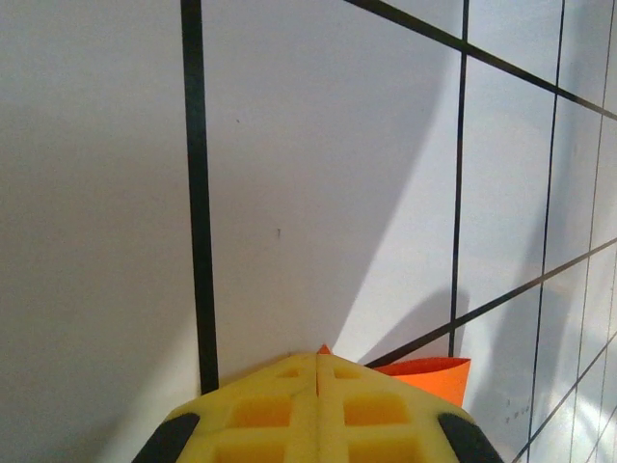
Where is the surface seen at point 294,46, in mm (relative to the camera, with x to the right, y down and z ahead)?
(-3, -41, 83)

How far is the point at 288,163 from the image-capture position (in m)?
0.085

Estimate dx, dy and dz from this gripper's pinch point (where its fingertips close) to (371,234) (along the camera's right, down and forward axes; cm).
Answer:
(1.7, -3.4, 1.3)

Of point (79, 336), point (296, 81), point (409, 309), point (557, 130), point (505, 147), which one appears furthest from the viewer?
point (557, 130)

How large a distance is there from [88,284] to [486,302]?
0.501ft

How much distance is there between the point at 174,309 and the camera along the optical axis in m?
0.071

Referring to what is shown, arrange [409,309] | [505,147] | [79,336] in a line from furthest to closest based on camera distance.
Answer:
[505,147], [409,309], [79,336]

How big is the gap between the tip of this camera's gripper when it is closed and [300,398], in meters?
0.025

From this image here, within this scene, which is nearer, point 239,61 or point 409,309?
point 239,61

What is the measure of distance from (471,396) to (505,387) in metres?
0.039

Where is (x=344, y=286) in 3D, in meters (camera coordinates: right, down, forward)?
(0.010, 0.014, 0.101)

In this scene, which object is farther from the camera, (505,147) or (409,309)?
(505,147)

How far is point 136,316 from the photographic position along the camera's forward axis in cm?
6.6

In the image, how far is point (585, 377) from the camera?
0.307 m

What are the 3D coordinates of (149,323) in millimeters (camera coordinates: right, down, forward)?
(-28, 16, 68)

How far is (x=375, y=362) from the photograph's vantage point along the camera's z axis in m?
0.114

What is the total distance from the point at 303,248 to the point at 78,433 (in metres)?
0.055

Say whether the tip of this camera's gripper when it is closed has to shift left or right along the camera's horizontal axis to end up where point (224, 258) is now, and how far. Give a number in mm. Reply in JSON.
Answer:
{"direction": "left", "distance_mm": 18}

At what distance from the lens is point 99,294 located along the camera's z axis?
6.2cm

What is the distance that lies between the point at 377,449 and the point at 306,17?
0.282ft

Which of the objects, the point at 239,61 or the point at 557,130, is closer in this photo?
the point at 239,61

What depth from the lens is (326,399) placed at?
6.9 centimetres

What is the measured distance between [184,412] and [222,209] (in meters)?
0.037

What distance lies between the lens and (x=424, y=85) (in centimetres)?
11.6

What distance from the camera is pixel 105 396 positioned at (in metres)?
0.064

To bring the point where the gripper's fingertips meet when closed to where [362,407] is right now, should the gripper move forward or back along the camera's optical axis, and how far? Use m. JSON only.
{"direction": "back", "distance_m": 0.021}
